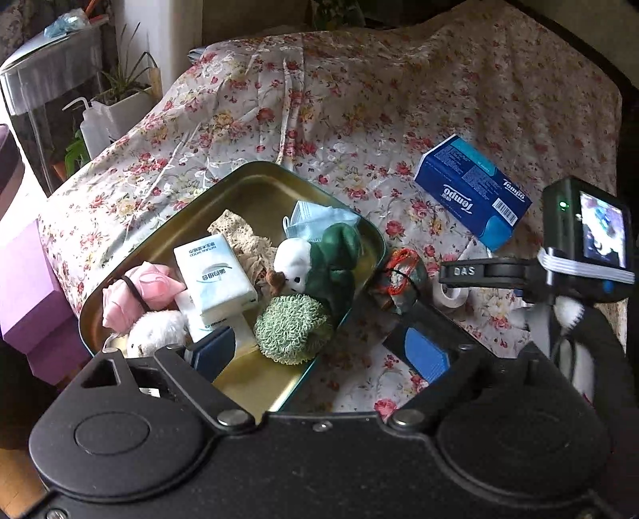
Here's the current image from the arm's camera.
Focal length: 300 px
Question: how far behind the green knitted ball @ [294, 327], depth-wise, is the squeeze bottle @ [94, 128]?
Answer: Approximately 9.4 in

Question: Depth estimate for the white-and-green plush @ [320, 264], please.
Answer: Approximately 9.9 in

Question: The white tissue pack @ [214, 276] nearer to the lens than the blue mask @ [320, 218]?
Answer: Yep

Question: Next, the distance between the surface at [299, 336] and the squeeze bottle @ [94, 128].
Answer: Approximately 25.5 in

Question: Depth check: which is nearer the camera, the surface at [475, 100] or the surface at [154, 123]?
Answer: The surface at [154, 123]

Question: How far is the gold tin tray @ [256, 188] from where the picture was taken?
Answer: Approximately 14.4 in

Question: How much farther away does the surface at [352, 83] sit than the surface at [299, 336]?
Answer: Approximately 7.9 in

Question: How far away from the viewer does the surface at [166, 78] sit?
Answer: Approximately 17.8 in

